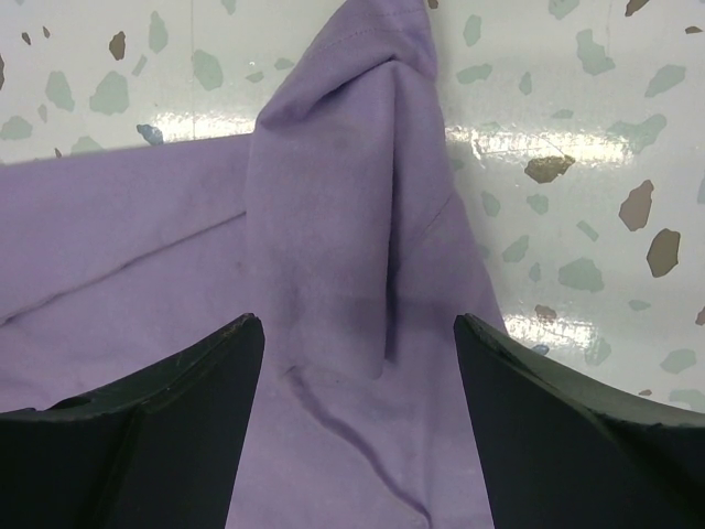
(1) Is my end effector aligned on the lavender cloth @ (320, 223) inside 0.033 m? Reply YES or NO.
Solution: YES
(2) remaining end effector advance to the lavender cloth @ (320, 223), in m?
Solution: 0.051
